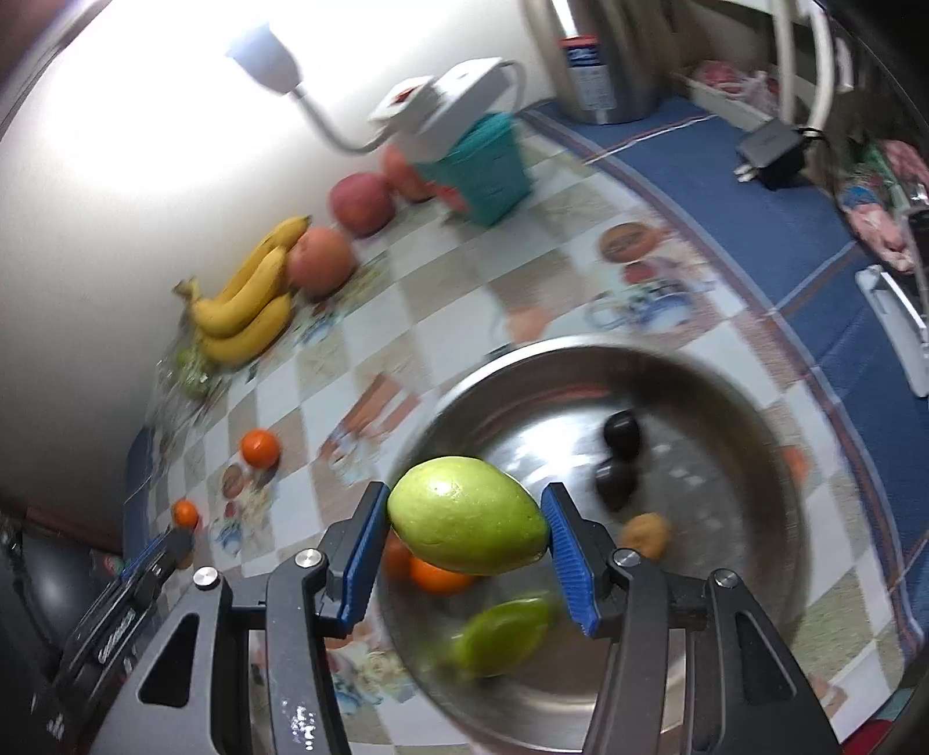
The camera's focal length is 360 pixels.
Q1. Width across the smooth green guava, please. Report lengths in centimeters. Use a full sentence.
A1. The width of the smooth green guava is 5.0 centimeters.

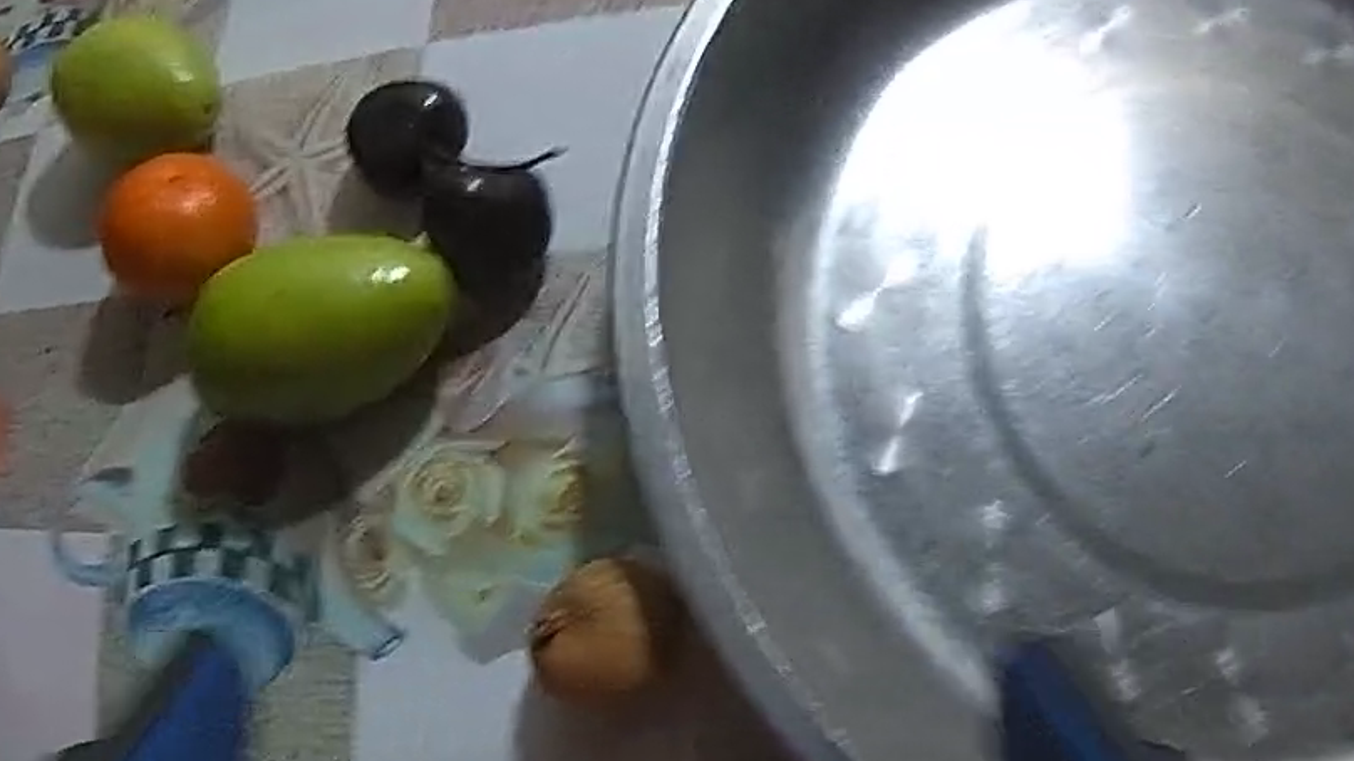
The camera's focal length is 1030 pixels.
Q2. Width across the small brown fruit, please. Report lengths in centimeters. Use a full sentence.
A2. The width of the small brown fruit is 2.2 centimeters.

